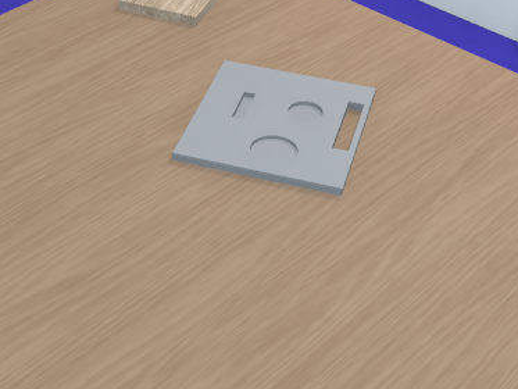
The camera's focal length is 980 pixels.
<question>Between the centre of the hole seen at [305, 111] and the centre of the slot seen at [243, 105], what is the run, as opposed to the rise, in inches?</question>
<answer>2 in</answer>
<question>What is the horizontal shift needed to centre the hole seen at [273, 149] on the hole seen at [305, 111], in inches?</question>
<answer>3 in</answer>
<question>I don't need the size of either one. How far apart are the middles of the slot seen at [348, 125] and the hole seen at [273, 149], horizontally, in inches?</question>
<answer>3 in</answer>
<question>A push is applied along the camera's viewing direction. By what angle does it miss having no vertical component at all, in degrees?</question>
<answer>40 deg</answer>
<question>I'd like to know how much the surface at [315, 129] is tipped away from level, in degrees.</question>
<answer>0 deg</answer>
